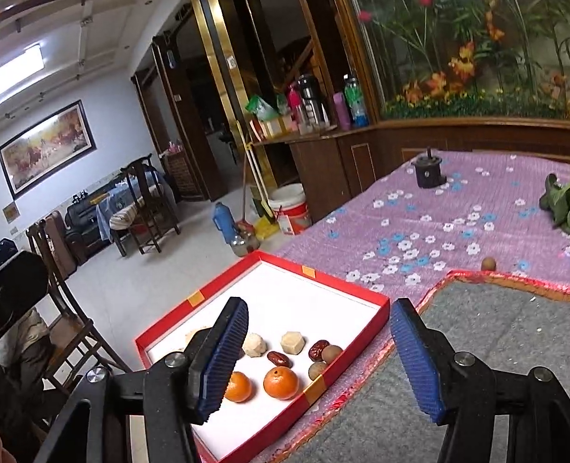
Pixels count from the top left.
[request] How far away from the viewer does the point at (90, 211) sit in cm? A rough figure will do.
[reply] 391 centimeters
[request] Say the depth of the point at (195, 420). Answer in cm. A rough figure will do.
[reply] 6 centimeters
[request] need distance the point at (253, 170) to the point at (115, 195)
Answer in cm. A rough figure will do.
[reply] 201 centimeters
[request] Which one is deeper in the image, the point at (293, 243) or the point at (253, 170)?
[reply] the point at (253, 170)
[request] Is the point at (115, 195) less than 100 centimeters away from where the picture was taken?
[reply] no
